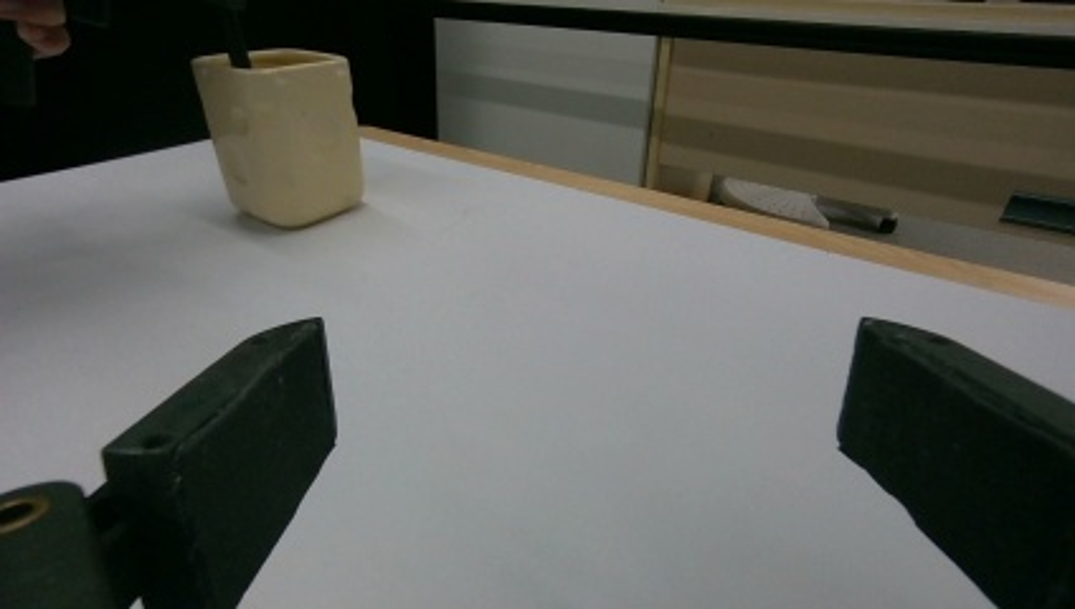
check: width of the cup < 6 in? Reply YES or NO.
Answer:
YES.
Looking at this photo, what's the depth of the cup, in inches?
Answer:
13.8 in.
